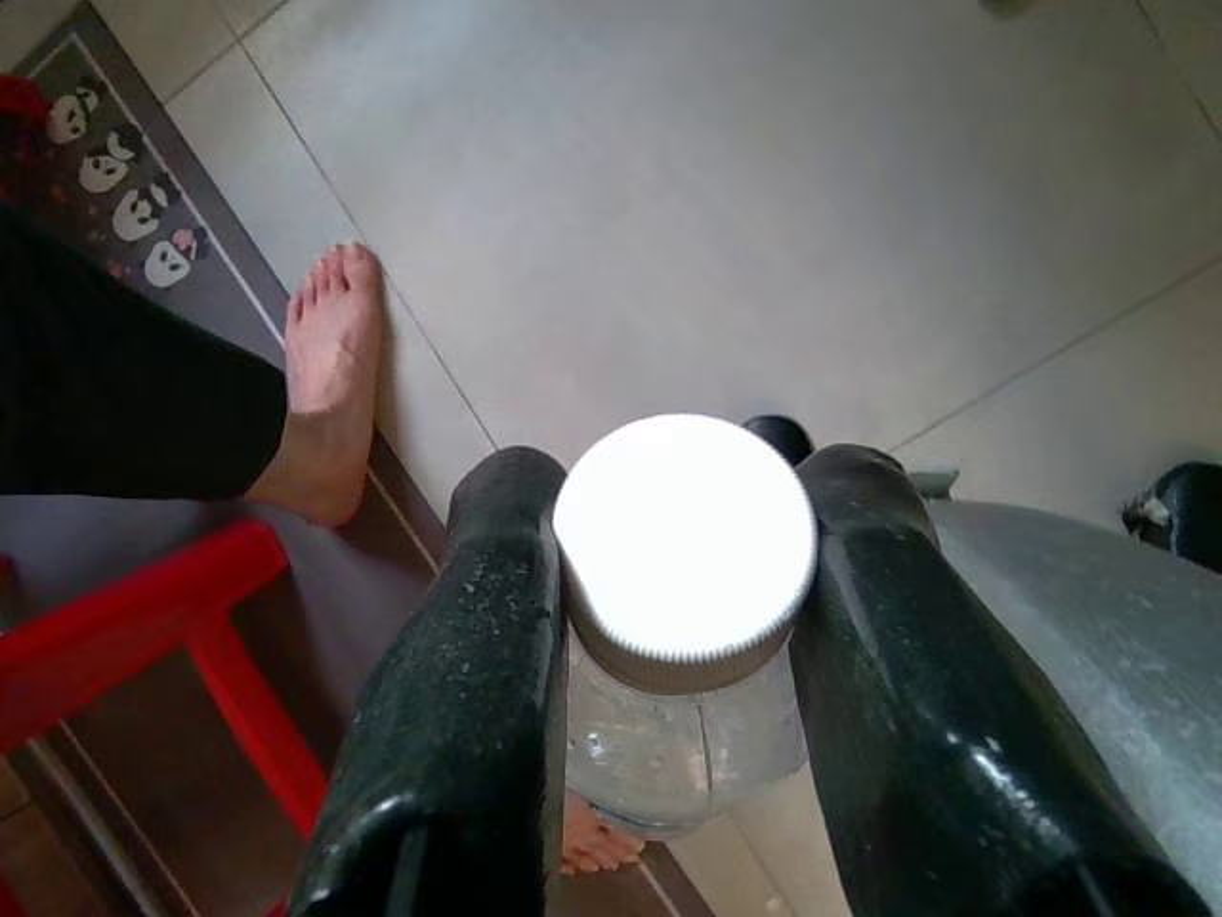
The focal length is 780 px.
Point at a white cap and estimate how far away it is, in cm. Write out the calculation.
Position in the image: (684, 520)
Edges: (665, 415), (714, 685)
Span in pixels = √((714 − 665)² + (685 − 415)²) = 274 px
Physical span ≈ 3.0 cm
Depth = focal length × physical span ÷ span in pixels = 780 × 3.0 ÷ 274 = 8.5 cm
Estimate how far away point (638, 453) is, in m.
0.09
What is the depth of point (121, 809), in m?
0.76
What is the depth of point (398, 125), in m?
0.65
